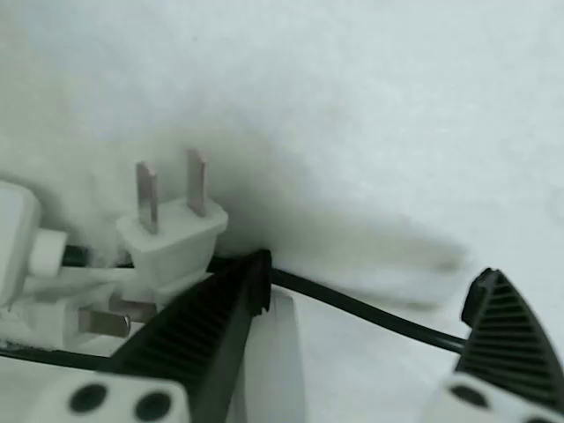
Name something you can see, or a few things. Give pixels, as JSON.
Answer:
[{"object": "white block", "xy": [17, 239]}]

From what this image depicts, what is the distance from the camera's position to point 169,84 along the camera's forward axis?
0.308 feet

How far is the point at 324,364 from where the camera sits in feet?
0.56

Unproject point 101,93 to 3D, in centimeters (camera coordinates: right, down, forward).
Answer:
(-4.4, -2.8, 9.4)

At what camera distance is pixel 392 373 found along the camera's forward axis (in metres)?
0.18

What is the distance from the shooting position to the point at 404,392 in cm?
19.3

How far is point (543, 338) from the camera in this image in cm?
9.2

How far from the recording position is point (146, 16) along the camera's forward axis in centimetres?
8.4

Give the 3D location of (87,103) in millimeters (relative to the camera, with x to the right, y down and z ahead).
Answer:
(-48, -26, 96)

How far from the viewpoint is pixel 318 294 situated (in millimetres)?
136

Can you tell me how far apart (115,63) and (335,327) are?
0.372 feet

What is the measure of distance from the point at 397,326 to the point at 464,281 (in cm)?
2.9

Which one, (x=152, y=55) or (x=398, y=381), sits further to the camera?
(x=398, y=381)

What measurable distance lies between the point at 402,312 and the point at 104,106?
4.84 inches

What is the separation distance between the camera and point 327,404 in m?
0.20
